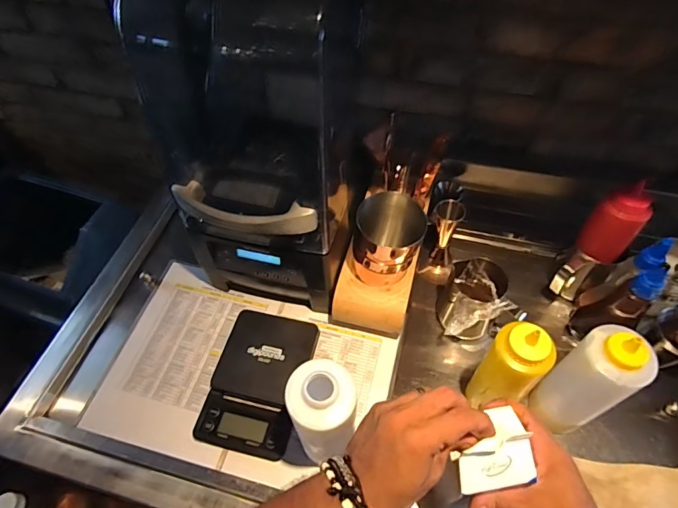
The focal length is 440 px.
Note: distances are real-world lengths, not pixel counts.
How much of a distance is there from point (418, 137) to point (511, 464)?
54.0cm

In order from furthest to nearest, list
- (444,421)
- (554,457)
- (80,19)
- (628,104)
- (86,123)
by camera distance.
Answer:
(86,123), (80,19), (628,104), (554,457), (444,421)

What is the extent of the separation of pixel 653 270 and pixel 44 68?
44.18 inches

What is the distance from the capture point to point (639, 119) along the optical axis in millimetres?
643

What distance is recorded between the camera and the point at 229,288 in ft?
2.343

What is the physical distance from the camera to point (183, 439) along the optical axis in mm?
587

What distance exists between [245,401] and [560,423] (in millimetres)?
421

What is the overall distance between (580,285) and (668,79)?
30.9 centimetres

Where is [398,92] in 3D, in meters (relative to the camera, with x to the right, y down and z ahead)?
(0.096, -0.259, 0.704)

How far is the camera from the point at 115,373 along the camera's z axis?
0.649 meters

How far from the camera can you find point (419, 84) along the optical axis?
699mm

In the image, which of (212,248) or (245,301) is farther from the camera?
(245,301)

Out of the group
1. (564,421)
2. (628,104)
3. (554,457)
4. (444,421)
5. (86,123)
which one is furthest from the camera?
(86,123)

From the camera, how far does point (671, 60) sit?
57.1 cm

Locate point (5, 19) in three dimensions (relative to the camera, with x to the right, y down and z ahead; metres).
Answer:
(-0.611, -0.429, 0.803)

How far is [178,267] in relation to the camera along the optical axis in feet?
2.489

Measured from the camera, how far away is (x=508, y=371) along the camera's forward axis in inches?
19.73

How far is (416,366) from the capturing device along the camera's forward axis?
673mm

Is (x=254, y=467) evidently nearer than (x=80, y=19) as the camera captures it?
Yes

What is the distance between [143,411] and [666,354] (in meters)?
0.736

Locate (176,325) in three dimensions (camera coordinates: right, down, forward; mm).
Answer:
(-255, 111, 688)

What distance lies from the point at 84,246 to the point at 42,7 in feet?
1.465

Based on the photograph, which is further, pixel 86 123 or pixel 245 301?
pixel 86 123
